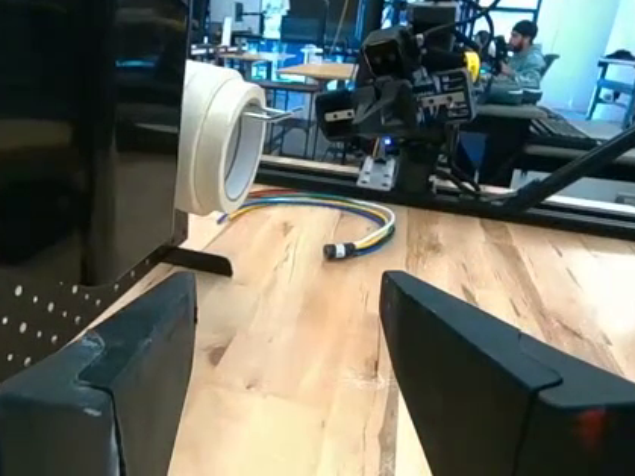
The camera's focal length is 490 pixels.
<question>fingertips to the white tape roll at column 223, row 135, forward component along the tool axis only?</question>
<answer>9.5 in</answer>
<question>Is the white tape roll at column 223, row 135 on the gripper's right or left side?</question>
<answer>Left</answer>
